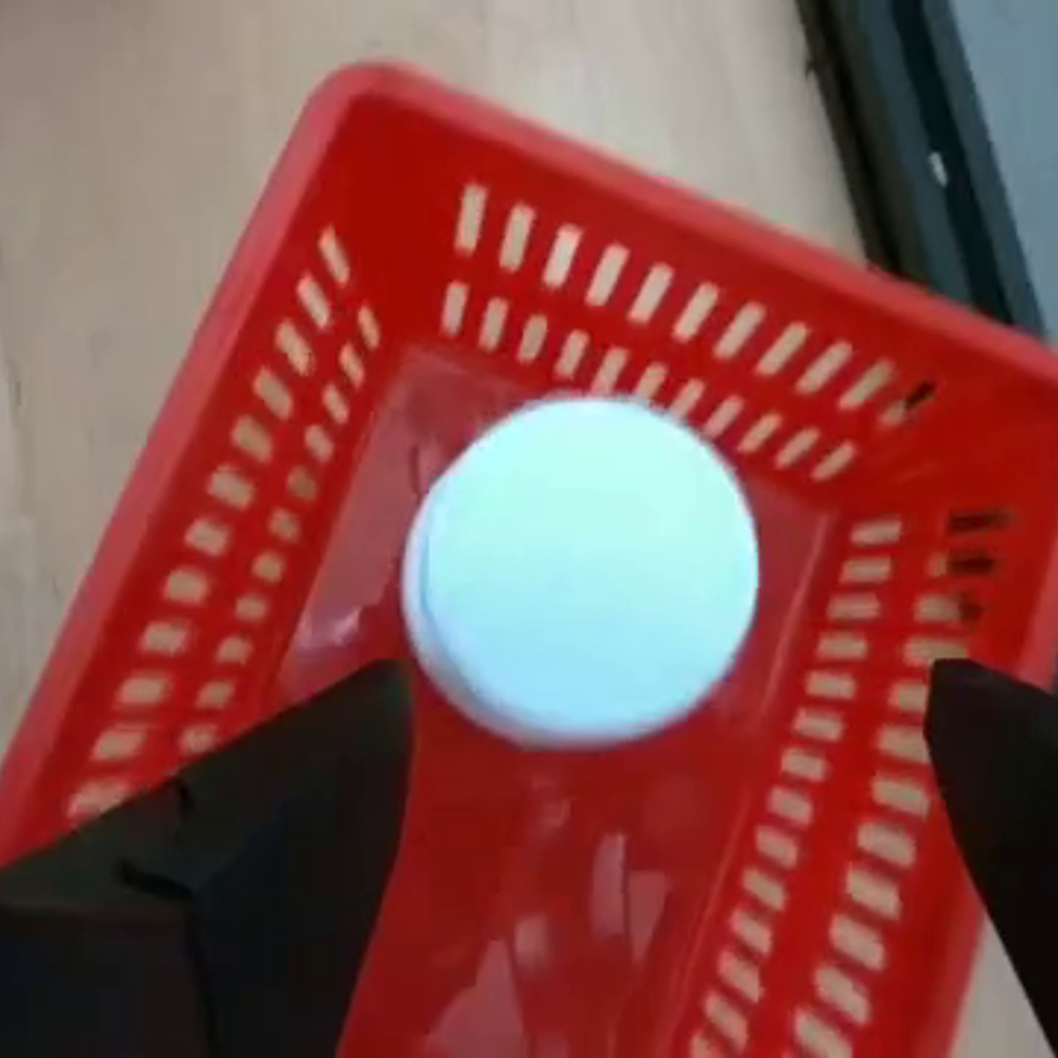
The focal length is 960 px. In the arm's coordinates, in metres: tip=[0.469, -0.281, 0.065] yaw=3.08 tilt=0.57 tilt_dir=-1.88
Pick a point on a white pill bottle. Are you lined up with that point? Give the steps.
White pill bottle: pixel (583, 574)
Spot straight below the gripper: (667, 696)
Gap right in the image: about -0.012 m
Gap up in the image: about 0.012 m
Image right, in the arm's axes = (cos(yaw), sin(yaw)) = (cos(3.08), sin(3.08)) = (-0.998, 0.062)
Image up, in the arm's axes = (-sin(yaw), cos(yaw)) = (-0.062, -0.998)
Move = gap right * image right + gap up * image up = -0.012 * (-0.998, 0.062) + 0.012 * (-0.062, -0.998) = (0.011, -0.013) m
Target = tip + move = (0.469, -0.281) + (0.011, -0.013) = (0.480, -0.294) m
Distance to move = sqrt(0.011^2 + (-0.013)^2) = 0.017 m
Lined up (within 0.02 m)? 0.017 < 0.02, so yes
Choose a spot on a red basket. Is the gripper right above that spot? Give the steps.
Red basket: pixel (921, 412)
Spot straight below the gripper: (667, 696)
Gap right in the image: about 0.043 m
Gap up in the image: about 0.043 m
Image right, in the arm's axes = (cos(yaw), sin(yaw)) = (cos(3.08), sin(3.08)) = (-0.998, 0.062)
Image up, in the arm's axes = (-sin(yaw), cos(yaw)) = (-0.062, -0.998)
Move = gap right * image right + gap up * image up = 0.043 * (-0.998, 0.062) + 0.043 * (-0.062, -0.998) = (-0.046, -0.040) m
Target = tip + move = (0.469, -0.281) + (-0.046, -0.040) = (0.423, -0.321) m
Distance to move = sqrt((-0.046)^2 + (-0.040)^2) = 0.061 m
Lined up (within 0.02 m)? 0.061 >= 0.02, so no
